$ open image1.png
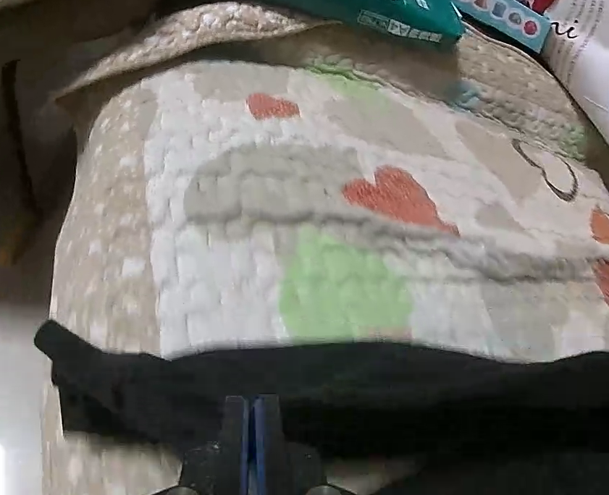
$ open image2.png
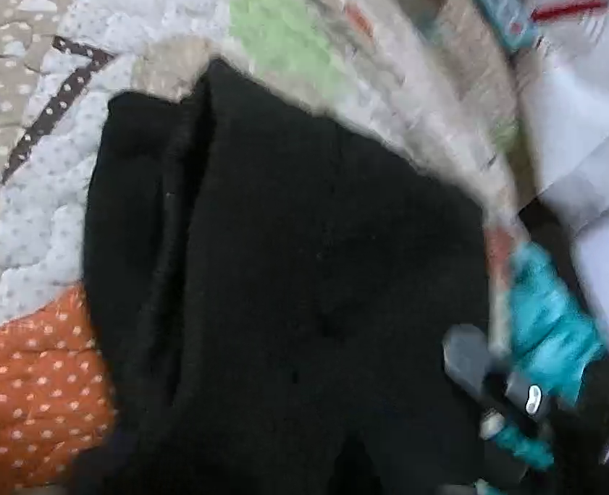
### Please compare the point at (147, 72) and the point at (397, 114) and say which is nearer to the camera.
the point at (147, 72)

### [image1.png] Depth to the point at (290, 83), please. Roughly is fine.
402mm

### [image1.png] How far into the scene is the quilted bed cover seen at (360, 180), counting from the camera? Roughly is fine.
346mm

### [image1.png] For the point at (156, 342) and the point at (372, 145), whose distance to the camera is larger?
the point at (372, 145)

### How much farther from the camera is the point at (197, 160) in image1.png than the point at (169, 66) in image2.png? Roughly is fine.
142mm

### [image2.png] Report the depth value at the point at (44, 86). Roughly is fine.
121mm

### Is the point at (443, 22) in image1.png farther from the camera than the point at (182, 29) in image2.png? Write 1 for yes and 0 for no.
1

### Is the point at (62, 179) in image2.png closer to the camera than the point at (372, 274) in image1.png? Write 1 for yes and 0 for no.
1

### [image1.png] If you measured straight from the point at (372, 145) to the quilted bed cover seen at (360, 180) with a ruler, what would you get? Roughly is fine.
52mm

